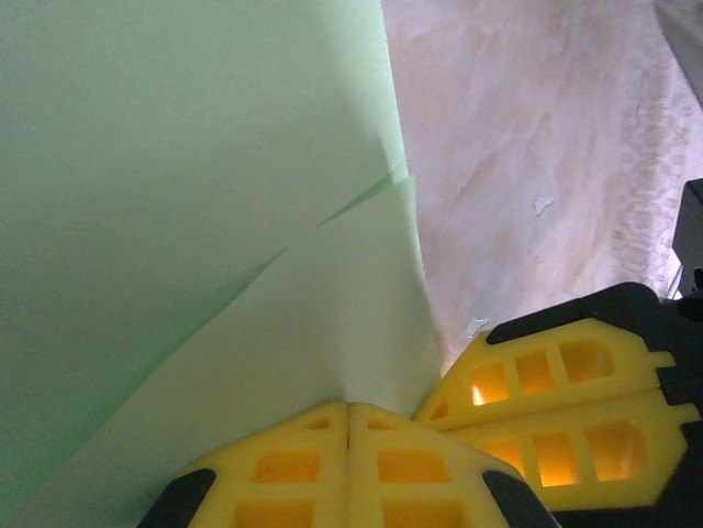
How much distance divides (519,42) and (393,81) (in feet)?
0.182

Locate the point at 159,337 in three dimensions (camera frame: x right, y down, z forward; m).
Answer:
(-0.027, 0.010, 0.062)

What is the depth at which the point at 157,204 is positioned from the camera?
5.8 centimetres

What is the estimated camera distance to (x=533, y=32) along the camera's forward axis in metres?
0.122

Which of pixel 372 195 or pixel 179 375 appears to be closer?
pixel 179 375

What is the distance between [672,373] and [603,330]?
0.62 inches

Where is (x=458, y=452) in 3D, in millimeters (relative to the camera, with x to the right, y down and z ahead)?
(18, 30, 69)

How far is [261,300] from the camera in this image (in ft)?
0.241

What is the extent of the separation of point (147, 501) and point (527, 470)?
0.073 m

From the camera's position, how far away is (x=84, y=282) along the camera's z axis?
0.054 metres

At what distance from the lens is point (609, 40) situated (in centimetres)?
16.7

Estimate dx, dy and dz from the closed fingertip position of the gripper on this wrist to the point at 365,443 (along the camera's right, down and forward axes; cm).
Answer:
(0.3, -0.5, -2.2)

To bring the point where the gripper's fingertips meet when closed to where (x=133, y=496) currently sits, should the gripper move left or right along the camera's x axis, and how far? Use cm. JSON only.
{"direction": "left", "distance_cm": 3.2}

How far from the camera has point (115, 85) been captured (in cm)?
5.1

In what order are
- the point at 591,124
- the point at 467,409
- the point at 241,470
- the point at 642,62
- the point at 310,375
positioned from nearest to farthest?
the point at 241,470 < the point at 310,375 < the point at 467,409 < the point at 591,124 < the point at 642,62

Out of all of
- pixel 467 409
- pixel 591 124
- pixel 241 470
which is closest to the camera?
pixel 241 470

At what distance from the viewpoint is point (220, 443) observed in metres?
0.072

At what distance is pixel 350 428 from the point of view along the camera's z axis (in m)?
0.078

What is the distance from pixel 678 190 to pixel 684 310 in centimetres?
32.6

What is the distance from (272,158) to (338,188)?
1.6cm

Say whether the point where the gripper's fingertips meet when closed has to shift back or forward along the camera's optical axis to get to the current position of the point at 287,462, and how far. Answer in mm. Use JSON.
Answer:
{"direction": "back", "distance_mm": 22}

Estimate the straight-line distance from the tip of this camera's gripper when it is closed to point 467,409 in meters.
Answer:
0.032

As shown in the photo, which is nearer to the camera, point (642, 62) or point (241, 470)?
point (241, 470)

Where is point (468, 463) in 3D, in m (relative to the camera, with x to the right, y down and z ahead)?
(0.019, 0.030, 0.066)

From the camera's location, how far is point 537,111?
134 mm
